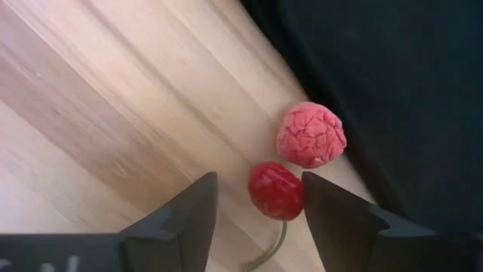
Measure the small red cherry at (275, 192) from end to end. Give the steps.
True size ≈ 2.4 cm
Edge pixels: (275, 162), (275, 219)
Size in pixels = 219 − 162 = 57 px
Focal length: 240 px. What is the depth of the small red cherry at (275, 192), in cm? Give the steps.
Depth = focal length × true size ÷ size in pixels = 240 × 2.4 ÷ 57 = 10.1 cm
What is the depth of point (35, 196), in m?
0.099
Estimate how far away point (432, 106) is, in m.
0.114
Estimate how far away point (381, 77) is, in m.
0.109
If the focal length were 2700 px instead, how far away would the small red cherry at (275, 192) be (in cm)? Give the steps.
Depth = focal length × true size ÷ size in pixels = 2700 × 2.4 ÷ 57 = 113.7 cm
